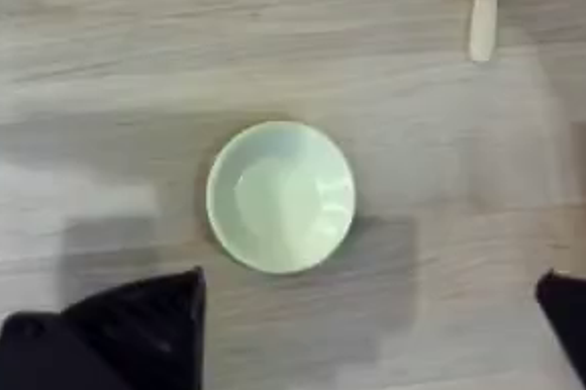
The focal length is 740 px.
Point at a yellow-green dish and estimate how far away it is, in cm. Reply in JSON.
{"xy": [279, 197], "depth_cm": 39.3}
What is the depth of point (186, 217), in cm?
39.2
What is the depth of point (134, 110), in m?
0.386
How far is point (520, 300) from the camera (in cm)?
41.8
